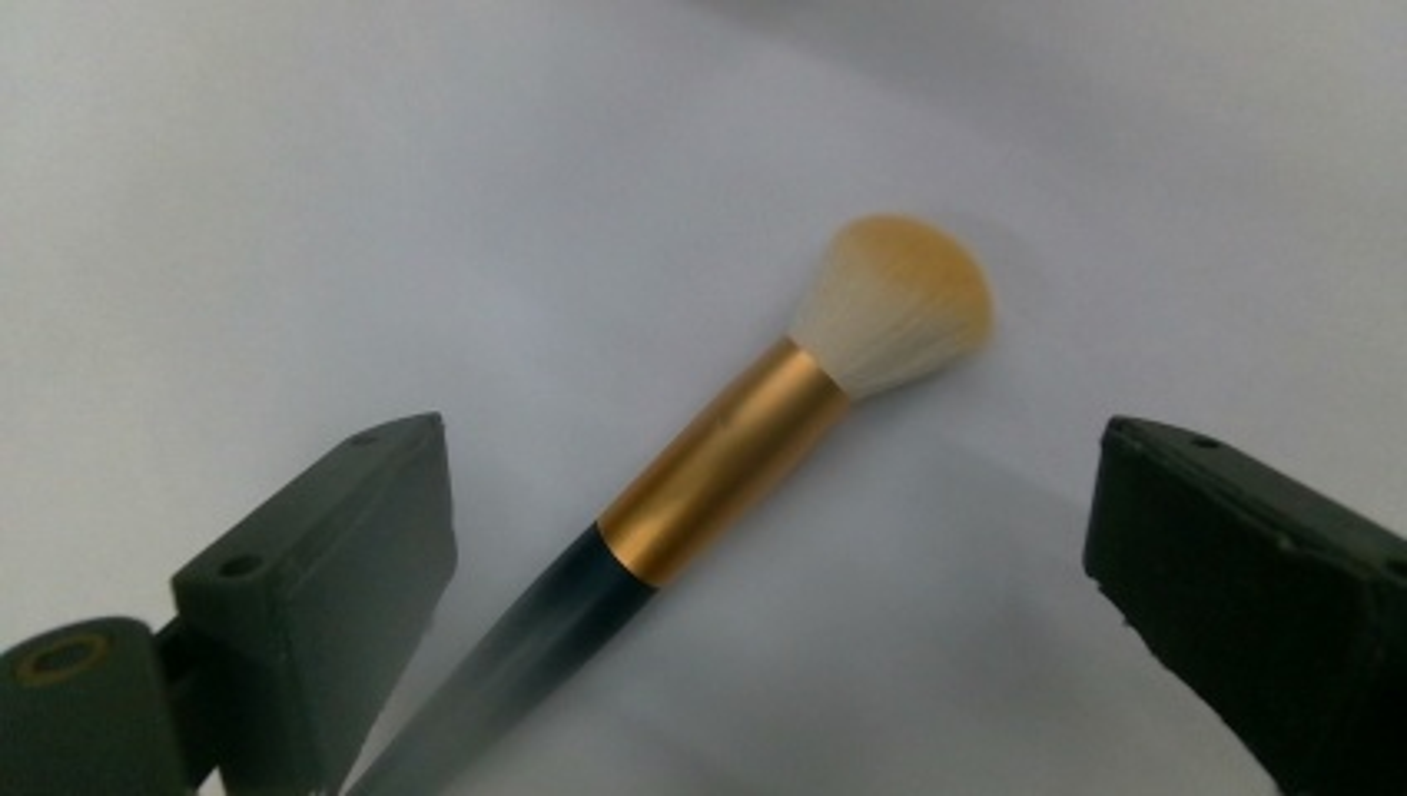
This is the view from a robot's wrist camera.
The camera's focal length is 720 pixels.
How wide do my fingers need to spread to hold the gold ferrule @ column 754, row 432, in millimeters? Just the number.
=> 17
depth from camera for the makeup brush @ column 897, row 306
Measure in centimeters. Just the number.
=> 11.2
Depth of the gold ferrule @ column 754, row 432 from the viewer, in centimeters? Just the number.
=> 11.8
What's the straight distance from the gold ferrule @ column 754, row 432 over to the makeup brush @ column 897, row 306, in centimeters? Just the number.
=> 3.0
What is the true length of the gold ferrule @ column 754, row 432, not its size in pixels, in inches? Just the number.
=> 1.8
